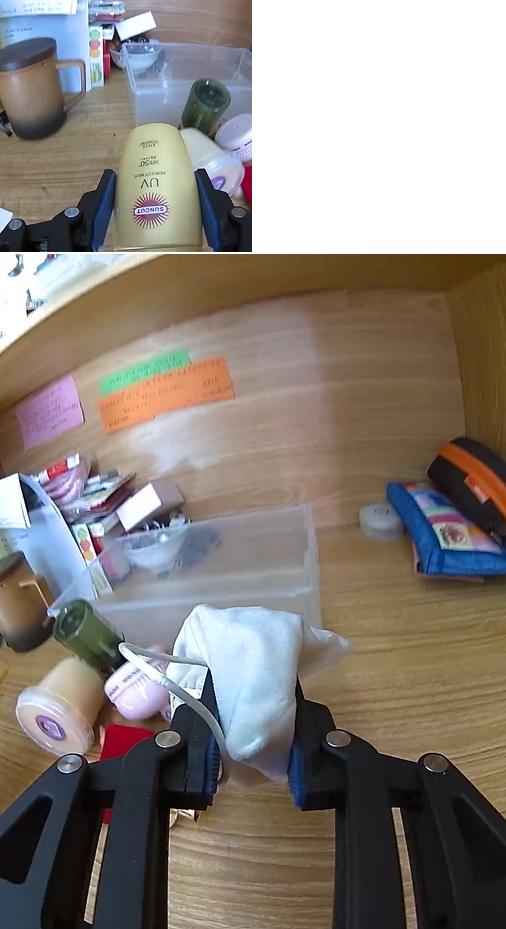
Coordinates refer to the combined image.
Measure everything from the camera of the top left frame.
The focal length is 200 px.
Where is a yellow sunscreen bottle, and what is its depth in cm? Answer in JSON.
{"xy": [157, 199], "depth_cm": 9.0}
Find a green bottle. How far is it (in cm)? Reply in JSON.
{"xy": [206, 104], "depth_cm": 18.2}
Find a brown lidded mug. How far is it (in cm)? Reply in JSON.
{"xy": [30, 89], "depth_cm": 18.9}
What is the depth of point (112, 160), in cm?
22.7
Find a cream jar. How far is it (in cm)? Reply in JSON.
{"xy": [242, 138], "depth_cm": 20.3}
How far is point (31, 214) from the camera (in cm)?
15.7
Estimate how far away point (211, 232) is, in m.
0.074
